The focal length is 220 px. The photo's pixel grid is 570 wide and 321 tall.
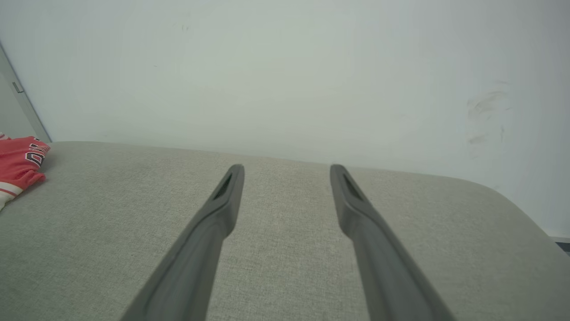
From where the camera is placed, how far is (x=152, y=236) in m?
0.271

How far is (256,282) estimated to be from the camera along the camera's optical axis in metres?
0.223

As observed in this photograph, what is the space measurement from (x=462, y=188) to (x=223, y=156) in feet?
1.578

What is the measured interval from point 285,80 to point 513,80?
0.529 metres

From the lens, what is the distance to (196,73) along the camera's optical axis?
1.885 feet

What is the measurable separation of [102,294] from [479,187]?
0.616 m

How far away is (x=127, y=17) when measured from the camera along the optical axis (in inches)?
21.01

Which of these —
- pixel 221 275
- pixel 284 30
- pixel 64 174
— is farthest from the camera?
pixel 284 30

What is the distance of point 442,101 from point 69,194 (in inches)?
30.51

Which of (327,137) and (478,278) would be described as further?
(327,137)

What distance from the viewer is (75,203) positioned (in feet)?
1.040

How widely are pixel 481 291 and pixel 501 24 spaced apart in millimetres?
530

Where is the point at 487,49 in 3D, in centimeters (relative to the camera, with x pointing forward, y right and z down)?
(45.0, 44.5, -23.6)

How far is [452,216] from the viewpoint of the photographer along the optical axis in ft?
1.055

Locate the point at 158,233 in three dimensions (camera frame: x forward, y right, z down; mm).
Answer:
(273, -160, 97)

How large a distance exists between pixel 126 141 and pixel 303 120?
60.2 cm

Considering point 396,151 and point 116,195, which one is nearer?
point 116,195

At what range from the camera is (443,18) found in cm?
43.9

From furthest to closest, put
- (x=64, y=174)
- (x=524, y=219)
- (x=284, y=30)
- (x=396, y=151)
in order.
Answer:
1. (x=396, y=151)
2. (x=284, y=30)
3. (x=64, y=174)
4. (x=524, y=219)

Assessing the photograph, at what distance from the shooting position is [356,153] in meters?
0.611

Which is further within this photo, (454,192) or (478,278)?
(454,192)

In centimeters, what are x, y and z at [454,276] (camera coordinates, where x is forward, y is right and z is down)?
(23.5, 19.2, 13.4)

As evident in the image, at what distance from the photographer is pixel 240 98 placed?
23.11 inches
